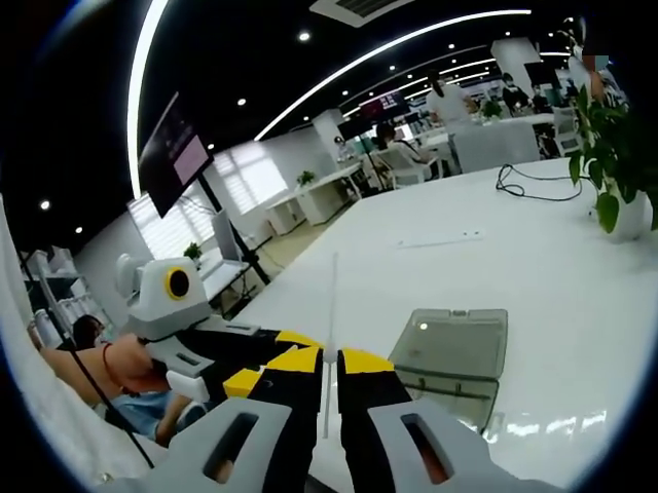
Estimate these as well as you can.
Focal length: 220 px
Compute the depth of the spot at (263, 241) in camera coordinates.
528.4 centimeters
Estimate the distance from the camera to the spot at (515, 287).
27.6 centimeters
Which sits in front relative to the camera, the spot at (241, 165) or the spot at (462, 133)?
The spot at (462, 133)
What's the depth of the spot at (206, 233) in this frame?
445.1 centimeters
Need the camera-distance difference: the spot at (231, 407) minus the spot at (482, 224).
-43.2 centimeters
